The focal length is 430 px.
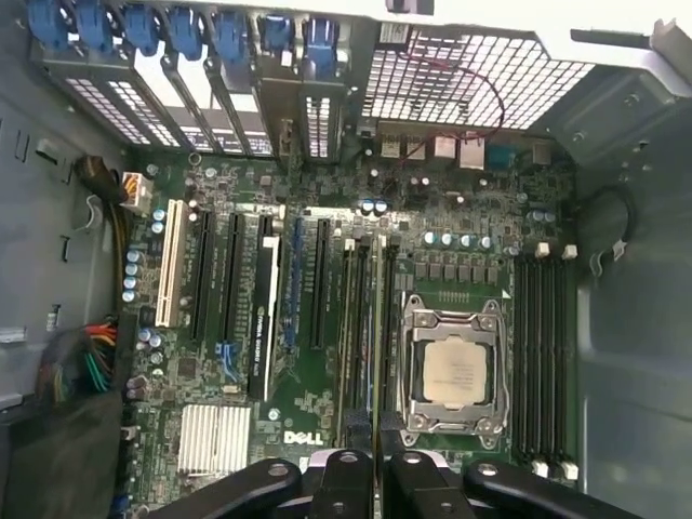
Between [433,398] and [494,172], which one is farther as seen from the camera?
[494,172]

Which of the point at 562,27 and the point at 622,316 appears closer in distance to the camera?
the point at 562,27

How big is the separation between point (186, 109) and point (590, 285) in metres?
0.290

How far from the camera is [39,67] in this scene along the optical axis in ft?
0.671

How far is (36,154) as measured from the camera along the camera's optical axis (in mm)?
210

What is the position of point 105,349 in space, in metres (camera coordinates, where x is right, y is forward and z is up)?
(-0.149, 0.265, -0.052)

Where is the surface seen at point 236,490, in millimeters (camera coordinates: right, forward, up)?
(-25, 97, -51)

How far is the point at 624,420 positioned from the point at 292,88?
272 mm

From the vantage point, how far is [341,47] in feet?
0.640

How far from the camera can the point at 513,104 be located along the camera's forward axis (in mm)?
253

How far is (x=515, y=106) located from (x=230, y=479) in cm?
24.9

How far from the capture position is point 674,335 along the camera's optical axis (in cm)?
22.6

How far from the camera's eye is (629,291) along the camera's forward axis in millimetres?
264

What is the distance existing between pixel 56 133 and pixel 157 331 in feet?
0.445

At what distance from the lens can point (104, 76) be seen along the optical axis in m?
0.209

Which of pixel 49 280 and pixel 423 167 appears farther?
pixel 423 167

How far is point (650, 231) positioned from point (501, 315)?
104mm

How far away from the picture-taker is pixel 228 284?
0.290 metres

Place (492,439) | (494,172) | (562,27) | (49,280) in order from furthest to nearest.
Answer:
1. (494,172)
2. (492,439)
3. (49,280)
4. (562,27)

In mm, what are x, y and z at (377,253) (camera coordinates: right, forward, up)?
(23, 294, 8)

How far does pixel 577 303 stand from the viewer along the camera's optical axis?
0.310 metres

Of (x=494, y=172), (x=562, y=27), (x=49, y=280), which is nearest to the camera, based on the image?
(x=562, y=27)

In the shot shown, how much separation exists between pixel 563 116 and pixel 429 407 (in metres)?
0.203
